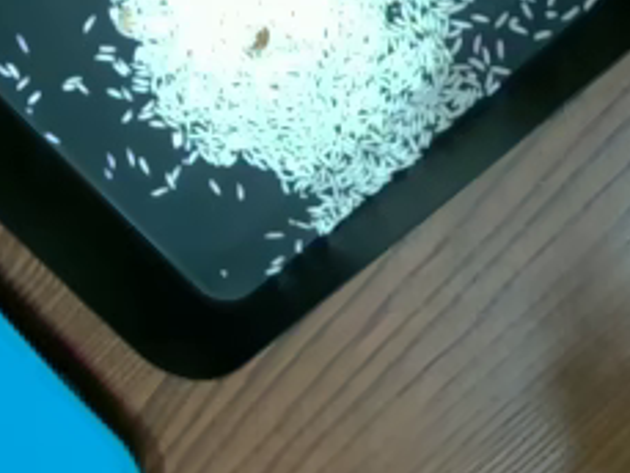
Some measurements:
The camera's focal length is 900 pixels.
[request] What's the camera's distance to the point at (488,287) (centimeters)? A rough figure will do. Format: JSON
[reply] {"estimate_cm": 33}
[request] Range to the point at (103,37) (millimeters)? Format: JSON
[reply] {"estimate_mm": 317}
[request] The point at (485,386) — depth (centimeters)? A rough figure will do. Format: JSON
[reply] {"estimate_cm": 35}
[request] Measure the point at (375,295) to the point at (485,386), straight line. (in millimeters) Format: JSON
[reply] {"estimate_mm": 57}
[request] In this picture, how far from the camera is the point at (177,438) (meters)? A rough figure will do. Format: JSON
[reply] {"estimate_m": 0.39}
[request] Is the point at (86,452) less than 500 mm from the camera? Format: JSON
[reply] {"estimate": true}
